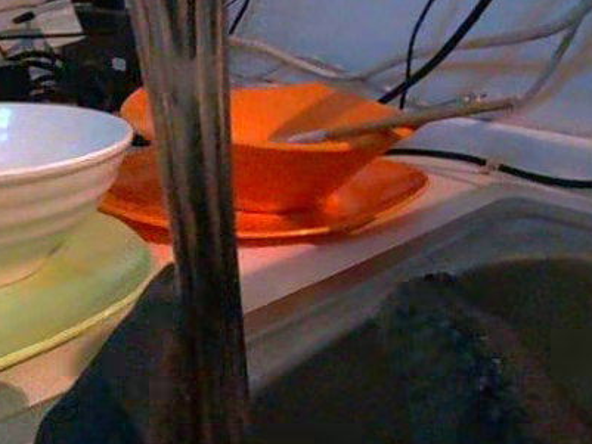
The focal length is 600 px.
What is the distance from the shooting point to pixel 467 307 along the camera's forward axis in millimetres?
87

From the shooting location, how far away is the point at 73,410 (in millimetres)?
64

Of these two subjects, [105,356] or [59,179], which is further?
[59,179]

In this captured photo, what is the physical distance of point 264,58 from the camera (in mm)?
635

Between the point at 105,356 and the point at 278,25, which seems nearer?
the point at 105,356

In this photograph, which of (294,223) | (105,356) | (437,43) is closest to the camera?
(105,356)

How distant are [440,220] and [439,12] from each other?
19.4cm

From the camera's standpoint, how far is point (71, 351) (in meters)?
0.220

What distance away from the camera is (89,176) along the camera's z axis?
0.235 meters

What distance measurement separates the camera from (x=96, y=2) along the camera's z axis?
671mm

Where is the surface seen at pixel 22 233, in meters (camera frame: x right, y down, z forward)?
(-0.109, 0.005, 0.230)

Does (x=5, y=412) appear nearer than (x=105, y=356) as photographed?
No

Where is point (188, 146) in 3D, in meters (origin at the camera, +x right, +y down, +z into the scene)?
(-0.014, -0.009, 0.074)

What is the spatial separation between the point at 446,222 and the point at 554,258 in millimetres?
68

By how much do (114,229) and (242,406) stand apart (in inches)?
9.36

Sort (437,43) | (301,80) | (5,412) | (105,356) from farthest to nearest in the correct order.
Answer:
(301,80), (437,43), (5,412), (105,356)

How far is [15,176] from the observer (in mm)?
208

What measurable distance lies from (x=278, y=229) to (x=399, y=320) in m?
0.257

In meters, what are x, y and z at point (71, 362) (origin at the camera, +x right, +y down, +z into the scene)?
(-0.085, 0.053, 0.215)

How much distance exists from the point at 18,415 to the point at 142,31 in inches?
6.29

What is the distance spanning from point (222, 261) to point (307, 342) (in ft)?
0.585

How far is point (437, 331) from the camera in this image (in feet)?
0.268

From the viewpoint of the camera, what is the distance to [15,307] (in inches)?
9.81
